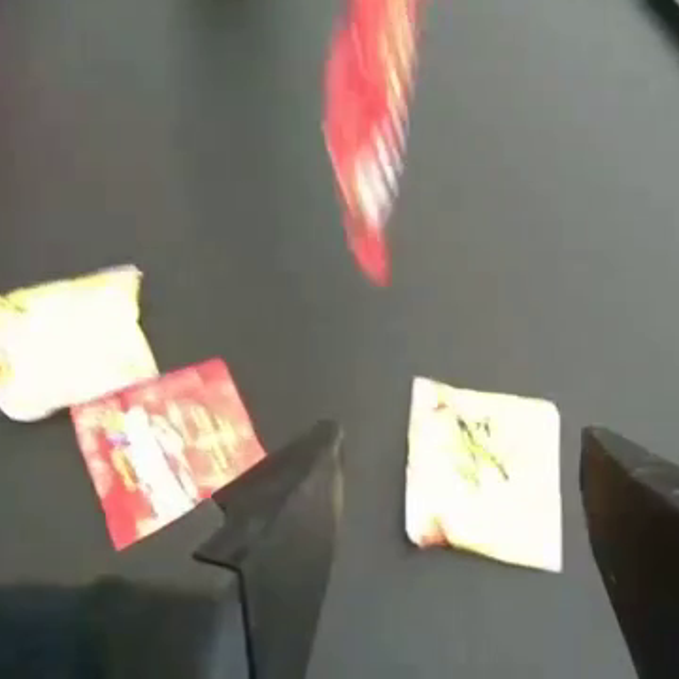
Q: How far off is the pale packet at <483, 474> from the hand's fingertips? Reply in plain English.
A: The distance from the fingertips to the pale packet at <483, 474> is 19.1 cm.
